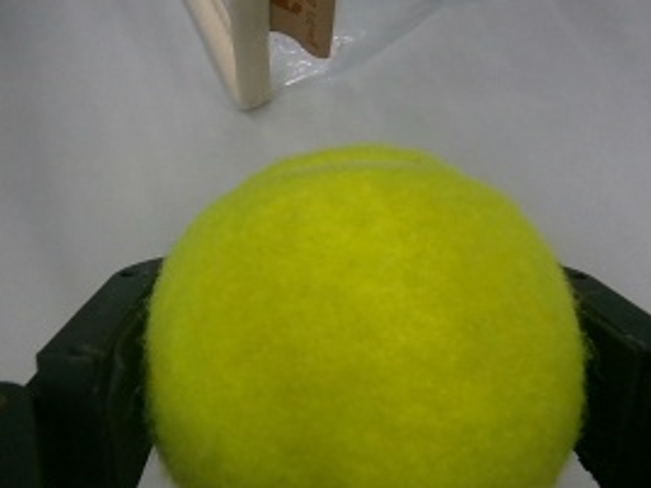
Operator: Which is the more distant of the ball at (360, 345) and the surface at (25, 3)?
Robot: surface at (25, 3)
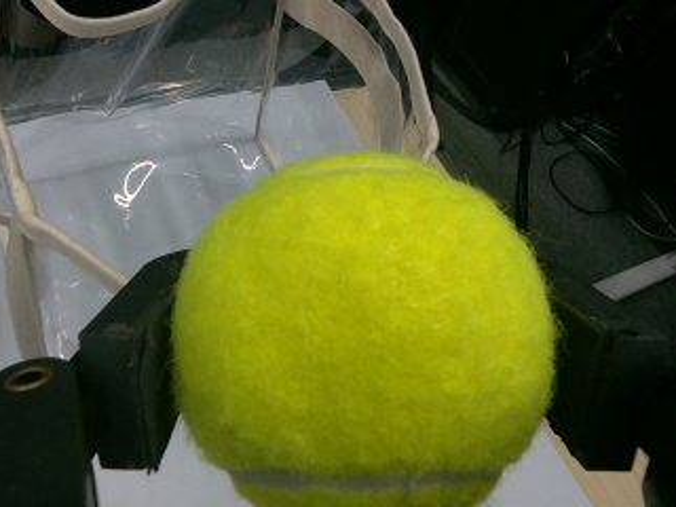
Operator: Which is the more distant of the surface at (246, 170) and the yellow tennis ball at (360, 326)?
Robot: surface at (246, 170)
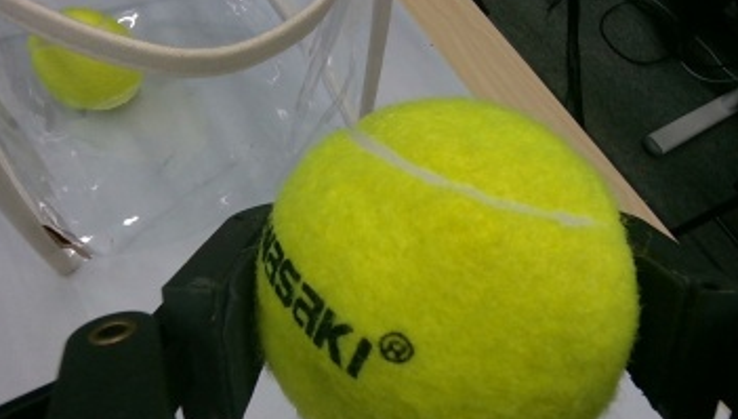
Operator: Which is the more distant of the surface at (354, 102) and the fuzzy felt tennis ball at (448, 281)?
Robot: surface at (354, 102)
